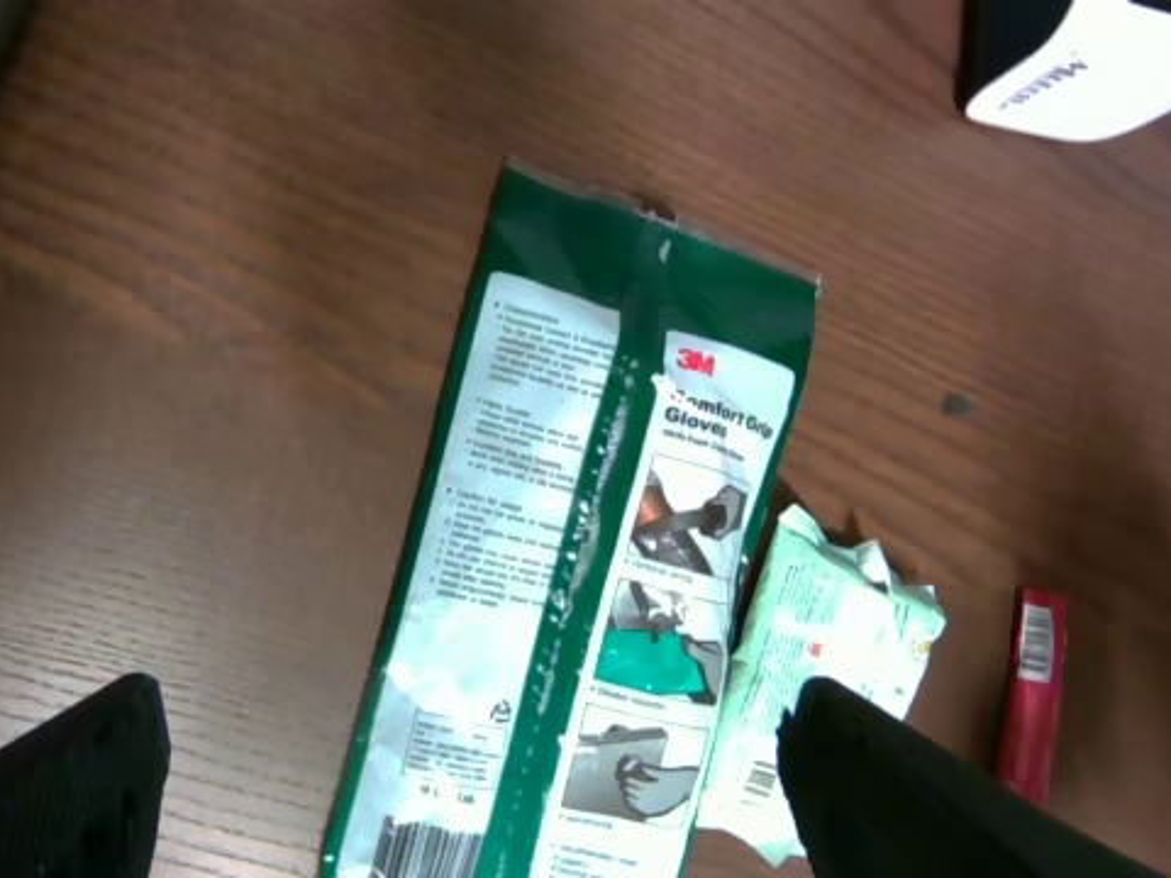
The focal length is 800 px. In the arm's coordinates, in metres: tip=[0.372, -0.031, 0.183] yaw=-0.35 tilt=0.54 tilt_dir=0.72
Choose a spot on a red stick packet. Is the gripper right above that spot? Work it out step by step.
Red stick packet: pixel (1030, 730)
Going straight down, the gripper lands at: (314, 542)
Error right in the picture ~ 0.314 m
Error up in the picture ~ -0.090 m
Picture right, in the arm's axes = (cos(yaw), sin(yaw)) = (cos(-0.35), sin(-0.35)) = (0.939, -0.343)
Picture up, in the arm's axes = (-sin(yaw), cos(yaw)) = (0.343, 0.939)
Move = error right * picture right + error up * picture up = 0.314 * (0.939, -0.343) + (-0.090) * (0.343, 0.939) = (0.264, -0.192) m
New position = tip + move = (0.372, -0.031) + (0.264, -0.192) = (0.636, -0.223) m
Length of the move = sqrt(0.264**2 + (-0.192)**2) = 0.326 m
Lined up (within 0.02 m)? 0.326 >= 0.02, so no
